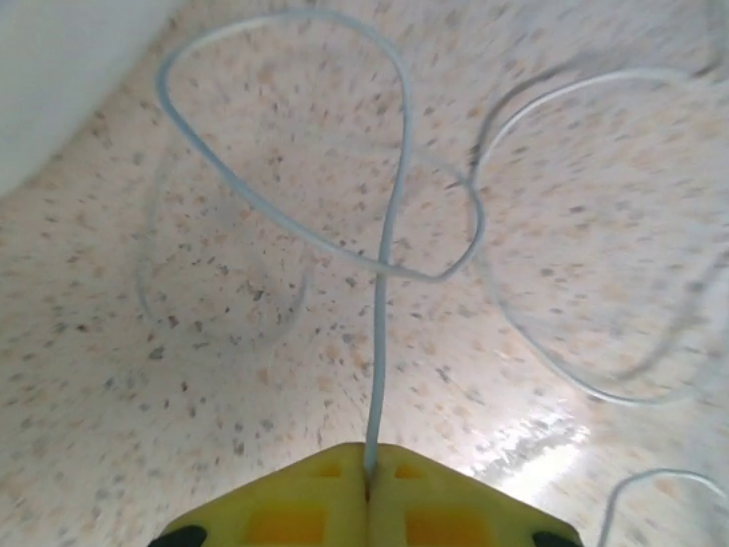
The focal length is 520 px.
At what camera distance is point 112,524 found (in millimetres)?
137

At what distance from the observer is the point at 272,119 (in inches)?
5.81

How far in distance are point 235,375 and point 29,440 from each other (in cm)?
5.7

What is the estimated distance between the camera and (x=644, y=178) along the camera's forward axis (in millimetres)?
158

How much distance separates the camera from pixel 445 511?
0.229 feet

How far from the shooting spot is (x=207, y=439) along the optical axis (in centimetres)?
14.1

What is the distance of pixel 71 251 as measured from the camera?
5.52 inches

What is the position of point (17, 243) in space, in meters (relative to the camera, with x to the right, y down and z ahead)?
(-0.094, -0.008, 0.139)

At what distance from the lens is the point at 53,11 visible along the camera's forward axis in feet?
0.297

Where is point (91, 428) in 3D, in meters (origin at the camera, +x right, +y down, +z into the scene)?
(-0.074, 0.042, 0.138)

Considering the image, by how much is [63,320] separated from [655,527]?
7.10 inches

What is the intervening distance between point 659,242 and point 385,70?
0.318ft

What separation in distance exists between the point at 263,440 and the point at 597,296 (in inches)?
4.17

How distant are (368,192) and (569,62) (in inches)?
2.91

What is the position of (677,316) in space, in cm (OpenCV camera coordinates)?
(9.5, 1.3, 15.6)

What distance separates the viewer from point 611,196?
0.157 m

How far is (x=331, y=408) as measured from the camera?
0.475 feet

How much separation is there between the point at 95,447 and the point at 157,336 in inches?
1.34
